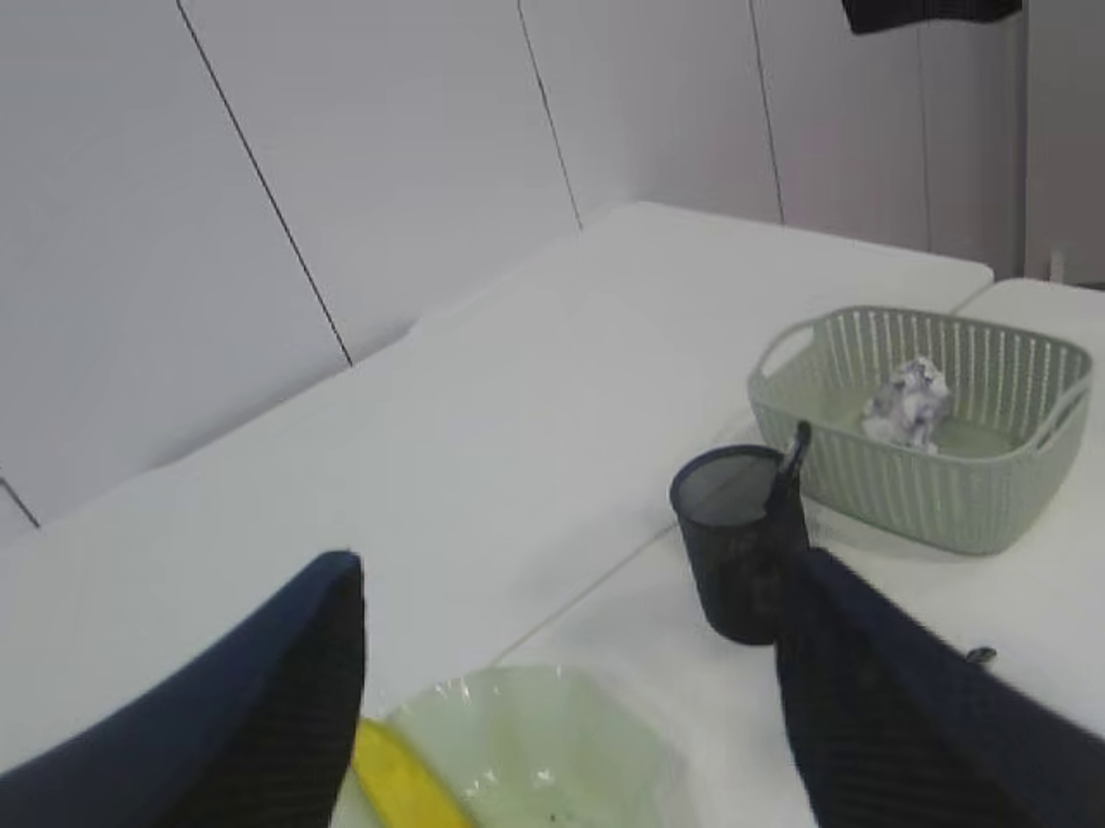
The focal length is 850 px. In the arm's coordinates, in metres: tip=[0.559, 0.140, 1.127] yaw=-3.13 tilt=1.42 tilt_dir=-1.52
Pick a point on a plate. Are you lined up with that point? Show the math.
Plate: at (553, 751)
Going straight down, the gripper lands: below the image
Error right in the image ≈ -0.096 m
Error up in the image ≈ 0.250 m
Image right, in the arm's axes = (cos(yaw), sin(yaw)) = (cos(-3.13), sin(-3.13)) = (-1.000, -0.012)
Image up, in the arm's axes = (-sin(yaw), cos(yaw)) = (0.012, -1.000)
Move = error right × image right + error up × image up = -0.096 × (-1.000, -0.012) + 0.250 × (0.012, -1.000) = (0.099, -0.249) m
New position = tip + move = (0.559, 0.140) + (0.099, -0.249) = (0.658, -0.109) m
Distance to move = √(0.099² + (-0.249)²) = 0.268 m
Lined up (within 0.02 m)? 0.268 ≥ 0.02, so no
